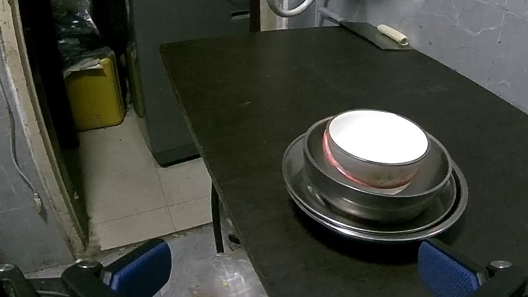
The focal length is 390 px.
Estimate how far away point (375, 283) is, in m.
0.27
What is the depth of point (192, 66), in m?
0.61
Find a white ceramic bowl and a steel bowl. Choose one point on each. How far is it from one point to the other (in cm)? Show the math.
White ceramic bowl: pixel (380, 149), depth: about 29.5 cm
Steel bowl: pixel (362, 202), depth: about 27.4 cm
Difference in the image plane: about 4.2 cm
Depth difference = 29.5 - 27.4 = 2.1 cm
Distance = sqrt(difference in the image plane^2 + depth difference^2) = sqrt(4.2^2 + 2.1^2) = 4.7 cm
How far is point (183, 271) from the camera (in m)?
1.15
